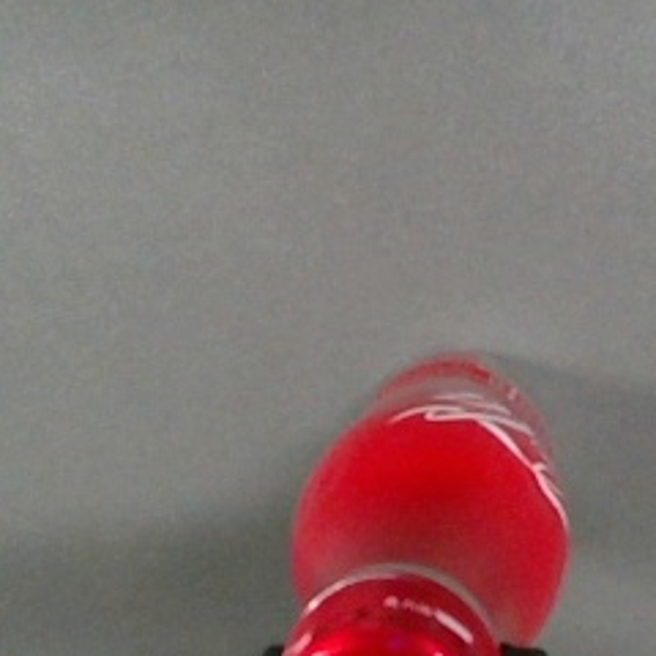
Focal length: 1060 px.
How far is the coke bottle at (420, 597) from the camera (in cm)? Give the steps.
True span ≈ 4.2 cm
Opposite edges: (294, 546), (527, 641)
Apparent span = √((527 - 294)² + (641 - 546)²) = 252 px
Distance = focal length × true span / apparent span = 1060 × 4.2 / 252 = 17.7 cm
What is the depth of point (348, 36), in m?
0.287
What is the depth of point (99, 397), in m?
0.299
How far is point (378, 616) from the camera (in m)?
0.121
